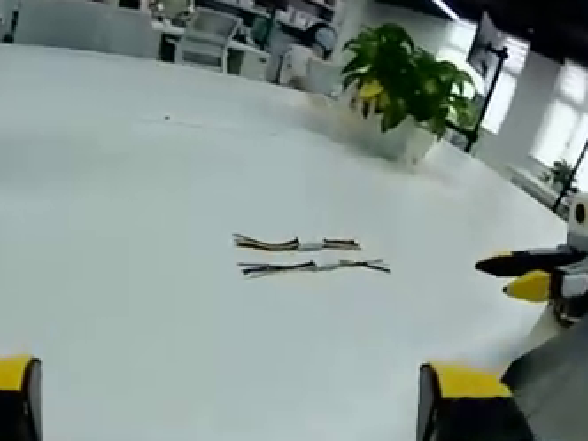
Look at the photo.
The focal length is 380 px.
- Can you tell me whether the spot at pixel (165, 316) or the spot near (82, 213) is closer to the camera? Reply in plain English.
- For the spot at pixel (165, 316) versus the spot near (82, 213), closer to the camera is the spot at pixel (165, 316).
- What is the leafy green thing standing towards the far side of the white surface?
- It is a potted plant.
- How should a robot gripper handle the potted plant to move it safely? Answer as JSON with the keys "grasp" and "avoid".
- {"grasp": "hold the pot firmly and keep it upright", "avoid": "pulling or squeezing the leaves"}
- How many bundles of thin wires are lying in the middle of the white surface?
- Two bundles
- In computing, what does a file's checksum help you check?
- It helps you check that the file's data has not been changed or corrupted.
